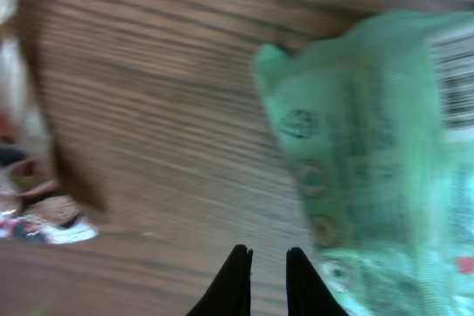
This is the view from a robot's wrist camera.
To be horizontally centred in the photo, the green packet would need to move left.
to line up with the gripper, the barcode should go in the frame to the left.
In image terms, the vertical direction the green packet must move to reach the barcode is up.
